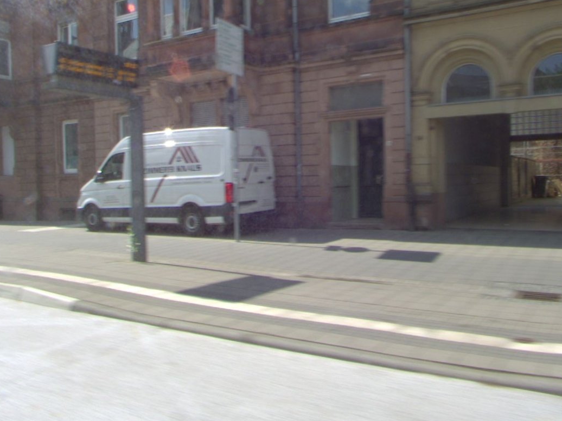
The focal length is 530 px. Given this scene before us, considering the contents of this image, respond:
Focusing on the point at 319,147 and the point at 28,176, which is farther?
the point at 28,176

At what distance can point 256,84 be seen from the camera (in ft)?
46.7

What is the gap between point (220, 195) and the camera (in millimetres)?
12237

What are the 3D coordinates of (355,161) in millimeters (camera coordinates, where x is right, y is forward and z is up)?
(2134, 15214, 1344)

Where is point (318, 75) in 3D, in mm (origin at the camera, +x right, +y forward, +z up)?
(981, 13703, 3371)

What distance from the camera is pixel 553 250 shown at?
9433 mm

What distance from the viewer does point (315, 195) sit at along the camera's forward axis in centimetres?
1395

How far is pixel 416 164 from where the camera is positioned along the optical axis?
1256 centimetres

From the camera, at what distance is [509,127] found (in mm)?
22217

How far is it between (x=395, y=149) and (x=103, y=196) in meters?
7.80

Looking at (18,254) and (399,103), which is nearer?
(18,254)

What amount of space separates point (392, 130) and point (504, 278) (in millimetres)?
6074

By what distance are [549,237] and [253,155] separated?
666 cm

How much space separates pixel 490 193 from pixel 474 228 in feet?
24.6

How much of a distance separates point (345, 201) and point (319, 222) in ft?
4.55

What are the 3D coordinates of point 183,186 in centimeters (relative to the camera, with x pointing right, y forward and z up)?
(-235, 1280, 57)

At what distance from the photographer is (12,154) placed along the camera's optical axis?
20808 millimetres

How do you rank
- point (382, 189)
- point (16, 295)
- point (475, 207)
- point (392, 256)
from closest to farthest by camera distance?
point (16, 295)
point (392, 256)
point (382, 189)
point (475, 207)

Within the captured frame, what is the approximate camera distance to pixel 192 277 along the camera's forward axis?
7639 mm

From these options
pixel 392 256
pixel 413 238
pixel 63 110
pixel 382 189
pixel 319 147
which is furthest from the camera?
pixel 63 110

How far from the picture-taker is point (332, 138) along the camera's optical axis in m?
14.1

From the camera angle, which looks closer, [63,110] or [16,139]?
[63,110]

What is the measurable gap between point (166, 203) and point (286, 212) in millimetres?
3119
